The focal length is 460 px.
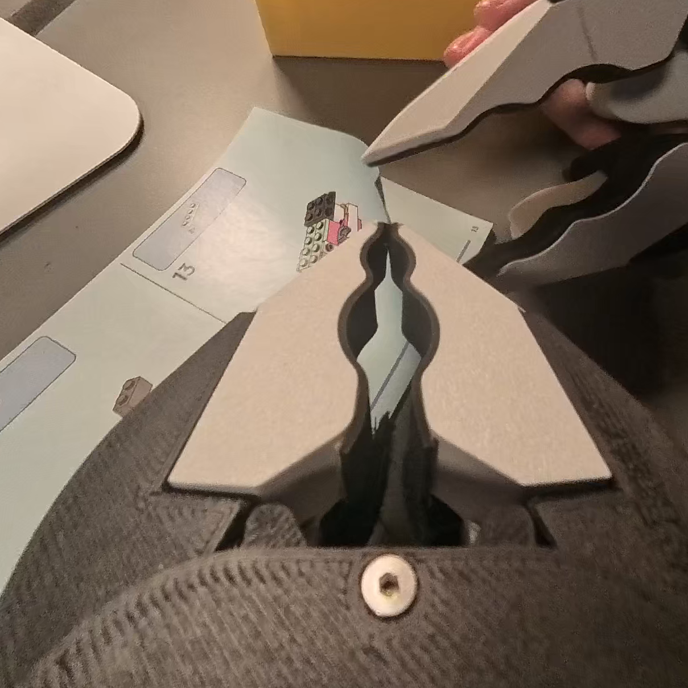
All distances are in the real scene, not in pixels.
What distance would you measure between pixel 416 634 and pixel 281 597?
0.048 feet

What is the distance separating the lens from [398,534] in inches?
5.95

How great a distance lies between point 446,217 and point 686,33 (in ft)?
0.342

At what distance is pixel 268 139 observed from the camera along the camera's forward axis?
8.45 inches

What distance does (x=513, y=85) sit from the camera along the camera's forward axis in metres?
0.110

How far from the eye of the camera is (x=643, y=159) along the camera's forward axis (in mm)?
128

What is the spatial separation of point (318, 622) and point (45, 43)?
31.7cm

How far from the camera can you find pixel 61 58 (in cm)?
23.6

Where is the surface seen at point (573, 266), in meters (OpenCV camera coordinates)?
(0.074, -0.025, 0.135)

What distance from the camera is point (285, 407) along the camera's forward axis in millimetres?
79

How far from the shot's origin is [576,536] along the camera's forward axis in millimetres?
60

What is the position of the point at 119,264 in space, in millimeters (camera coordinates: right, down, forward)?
(-87, -34, 190)

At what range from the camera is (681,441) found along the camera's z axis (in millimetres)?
156

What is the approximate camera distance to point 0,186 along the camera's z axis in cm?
20.4

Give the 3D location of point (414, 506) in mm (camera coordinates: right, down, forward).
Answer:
(24, 49, 153)

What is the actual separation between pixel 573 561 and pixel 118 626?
49mm
